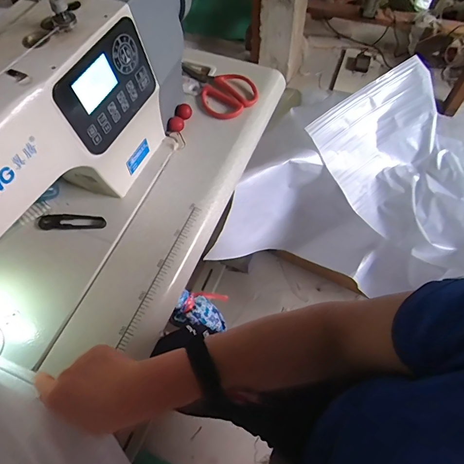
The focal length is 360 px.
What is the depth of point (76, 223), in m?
0.538
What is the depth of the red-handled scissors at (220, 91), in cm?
66.6
